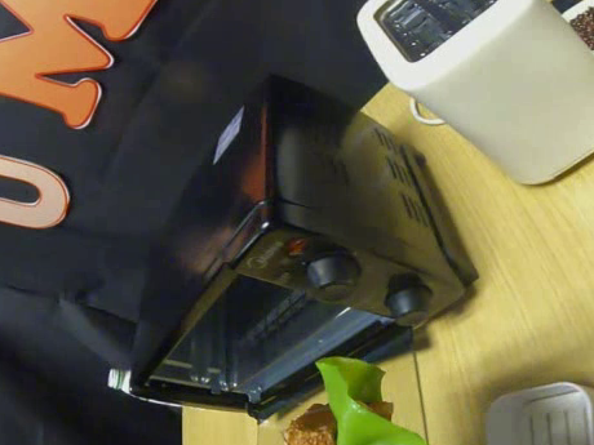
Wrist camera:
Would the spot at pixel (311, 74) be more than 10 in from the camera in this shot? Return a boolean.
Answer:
True
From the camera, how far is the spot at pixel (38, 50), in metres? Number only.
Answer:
0.540
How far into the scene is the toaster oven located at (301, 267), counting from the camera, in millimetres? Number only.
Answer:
263
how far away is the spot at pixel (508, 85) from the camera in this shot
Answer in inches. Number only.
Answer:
9.4
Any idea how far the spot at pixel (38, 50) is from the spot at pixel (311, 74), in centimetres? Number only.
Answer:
45.7
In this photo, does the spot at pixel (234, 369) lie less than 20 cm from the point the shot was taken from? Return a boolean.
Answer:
False
